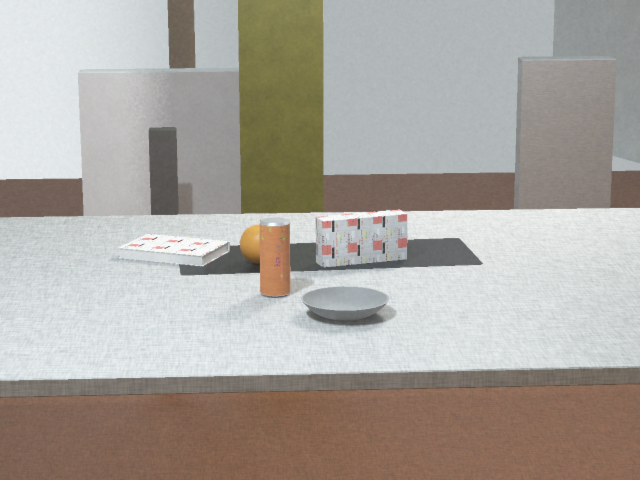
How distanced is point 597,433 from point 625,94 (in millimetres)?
4001

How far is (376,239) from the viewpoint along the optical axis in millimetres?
2853

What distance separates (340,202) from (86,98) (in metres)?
2.158

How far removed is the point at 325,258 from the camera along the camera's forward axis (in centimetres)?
282.5

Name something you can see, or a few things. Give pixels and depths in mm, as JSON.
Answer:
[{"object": "book", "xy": [174, 250], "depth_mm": 2876}, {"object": "can", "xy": [274, 257], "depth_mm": 2611}]

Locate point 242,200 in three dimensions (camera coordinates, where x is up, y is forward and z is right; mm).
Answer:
(117, 4462, -230)

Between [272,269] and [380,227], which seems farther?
[380,227]

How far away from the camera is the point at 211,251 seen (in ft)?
9.441

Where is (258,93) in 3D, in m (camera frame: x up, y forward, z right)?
(0.427, 4.389, -0.179)

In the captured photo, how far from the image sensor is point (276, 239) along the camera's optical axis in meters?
2.604

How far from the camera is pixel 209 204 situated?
4.907 m

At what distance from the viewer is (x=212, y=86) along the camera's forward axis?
4.816 m

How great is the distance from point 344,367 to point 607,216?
1164 mm

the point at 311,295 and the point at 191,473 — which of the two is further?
the point at 191,473

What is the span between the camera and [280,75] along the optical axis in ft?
14.370

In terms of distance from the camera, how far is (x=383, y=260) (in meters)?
2.868

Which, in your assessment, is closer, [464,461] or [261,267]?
[261,267]

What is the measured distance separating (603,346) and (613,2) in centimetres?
562.8
